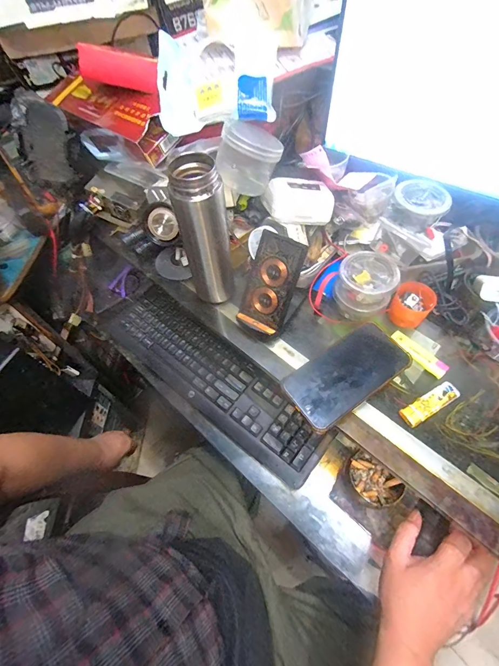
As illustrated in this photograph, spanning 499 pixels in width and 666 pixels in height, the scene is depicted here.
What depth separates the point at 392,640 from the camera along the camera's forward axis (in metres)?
0.356

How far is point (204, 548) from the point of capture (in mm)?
494

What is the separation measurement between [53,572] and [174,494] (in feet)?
0.923

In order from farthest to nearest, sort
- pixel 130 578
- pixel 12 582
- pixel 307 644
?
pixel 307 644 → pixel 130 578 → pixel 12 582

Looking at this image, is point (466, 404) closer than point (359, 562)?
No

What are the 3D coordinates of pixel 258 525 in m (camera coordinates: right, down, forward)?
(0.030, 0.641, 1.077)

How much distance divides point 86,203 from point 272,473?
1.817 ft

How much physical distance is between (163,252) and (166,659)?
0.536 metres

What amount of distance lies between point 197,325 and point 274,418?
0.227m

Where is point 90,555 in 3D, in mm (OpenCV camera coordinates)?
(-177, 248, 360)

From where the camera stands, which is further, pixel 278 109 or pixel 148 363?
pixel 148 363

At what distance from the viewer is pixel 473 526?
35.2cm

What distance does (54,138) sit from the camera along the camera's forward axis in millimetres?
513

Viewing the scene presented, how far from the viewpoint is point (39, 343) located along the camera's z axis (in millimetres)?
673

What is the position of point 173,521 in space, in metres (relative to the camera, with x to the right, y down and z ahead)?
(-0.124, 0.306, 0.523)

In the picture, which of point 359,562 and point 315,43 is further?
point 315,43

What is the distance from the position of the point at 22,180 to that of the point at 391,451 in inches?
31.51

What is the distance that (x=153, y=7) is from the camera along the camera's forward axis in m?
0.567

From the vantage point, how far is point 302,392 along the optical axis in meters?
0.398

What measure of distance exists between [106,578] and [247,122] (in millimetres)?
590

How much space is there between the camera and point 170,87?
0.465 meters

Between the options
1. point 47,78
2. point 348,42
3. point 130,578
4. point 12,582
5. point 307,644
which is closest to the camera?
point 12,582

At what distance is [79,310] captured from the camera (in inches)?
26.09
